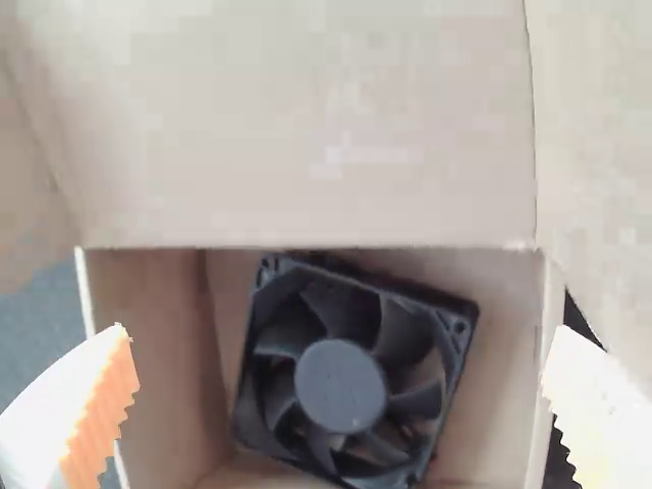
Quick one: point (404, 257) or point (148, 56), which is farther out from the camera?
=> point (404, 257)
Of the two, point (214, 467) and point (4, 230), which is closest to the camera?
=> point (4, 230)
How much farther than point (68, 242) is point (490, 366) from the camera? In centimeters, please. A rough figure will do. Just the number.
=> 5
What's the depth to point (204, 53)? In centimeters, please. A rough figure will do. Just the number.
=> 14
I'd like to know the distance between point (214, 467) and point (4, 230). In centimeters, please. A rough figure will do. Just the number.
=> 17
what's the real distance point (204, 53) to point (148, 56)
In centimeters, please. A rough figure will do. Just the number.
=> 2
